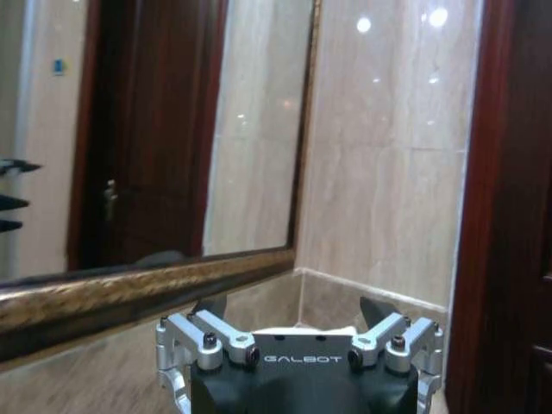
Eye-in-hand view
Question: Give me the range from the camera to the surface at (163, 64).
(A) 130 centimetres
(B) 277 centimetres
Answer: A

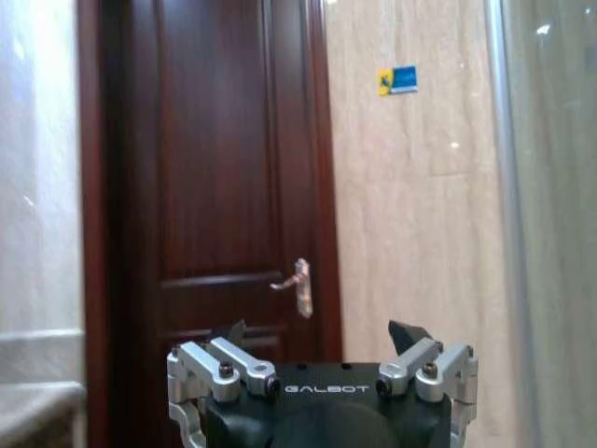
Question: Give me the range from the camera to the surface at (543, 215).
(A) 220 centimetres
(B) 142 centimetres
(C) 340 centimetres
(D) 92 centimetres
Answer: D

